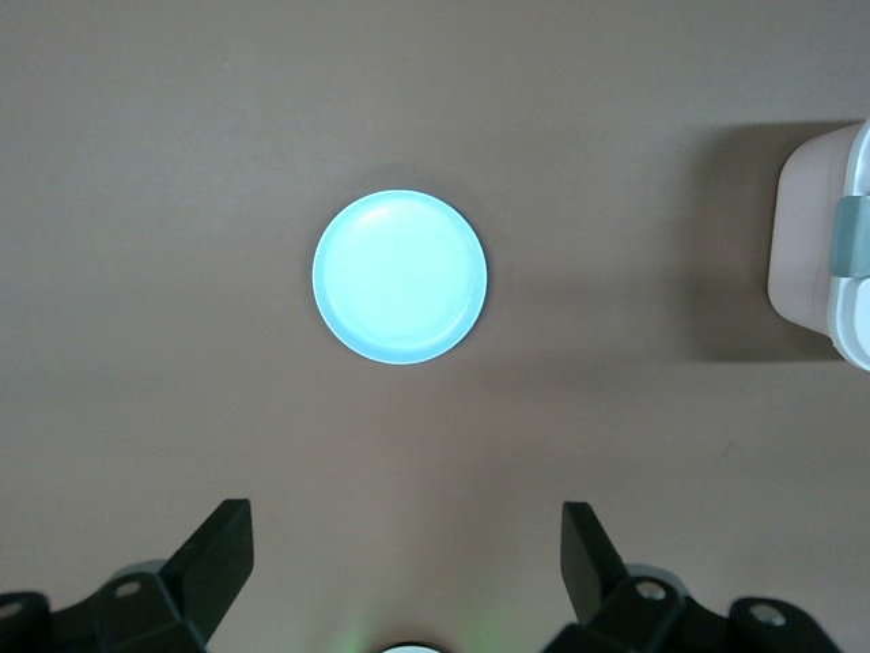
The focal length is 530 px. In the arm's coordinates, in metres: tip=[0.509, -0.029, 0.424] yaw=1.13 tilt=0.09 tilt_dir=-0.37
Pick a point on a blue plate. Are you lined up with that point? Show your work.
Blue plate: pixel (400, 264)
Going straight down, the gripper lands at: (427, 322)
Gap right in the image ≈ -0.028 m
Gap up in the image ≈ 0.064 m
Image right, in the arm's axes = (cos(yaw), sin(yaw)) = (cos(1.13), sin(1.13)) = (0.427, 0.904)
Image up, in the arm's axes = (-sin(yaw), cos(yaw)) = (-0.904, 0.427)
Move = gap right × image right + gap up × image up = -0.028 × (0.427, 0.904) + 0.064 × (-0.904, 0.427) = (-0.070, 0.002) m
New position = tip + move = (0.509, -0.029) + (-0.070, 0.002) = (0.439, -0.027) m
Distance to move = √((-0.070)² + 0.002²) = 0.070 m
Lined up (within 0.02 m)? 0.070 ≥ 0.02, so no
